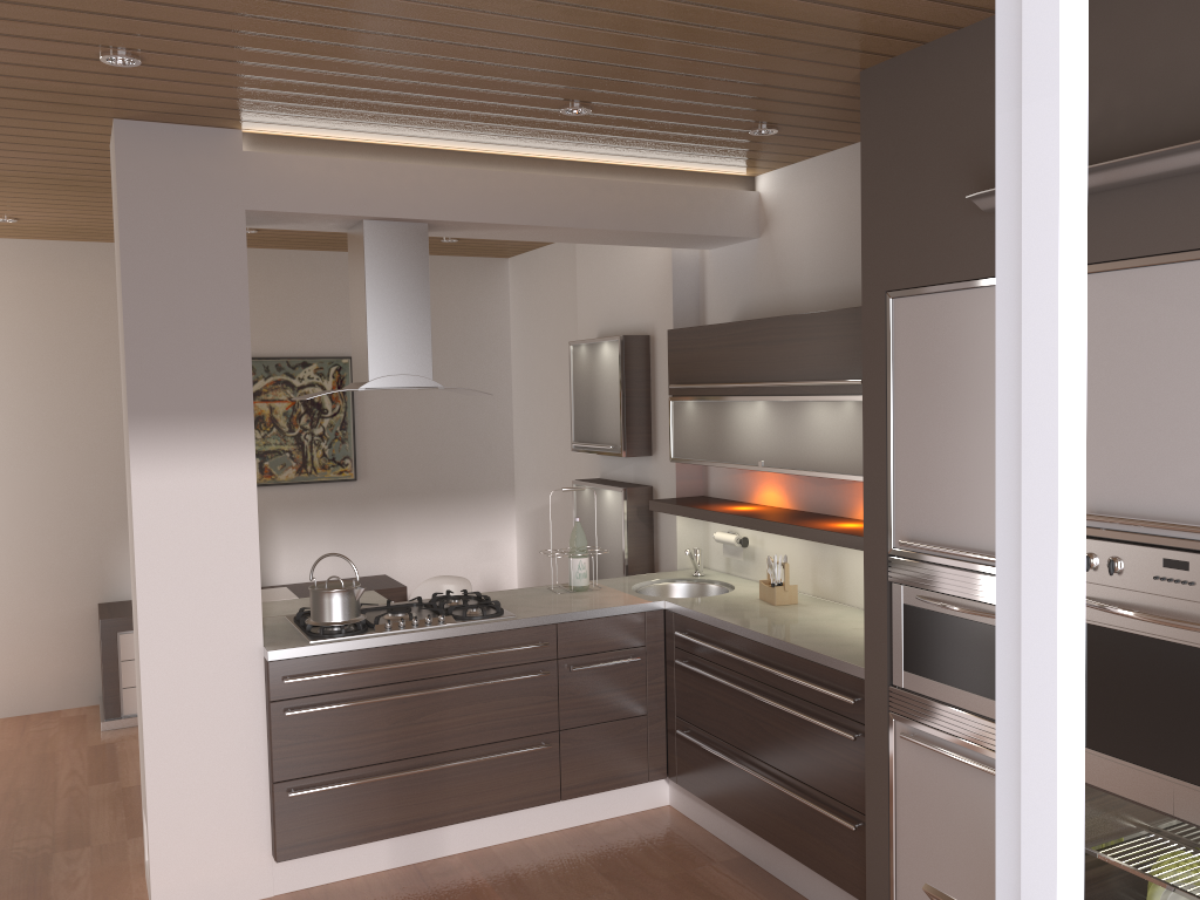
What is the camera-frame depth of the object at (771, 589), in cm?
423.9
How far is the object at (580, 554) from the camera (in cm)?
455.5
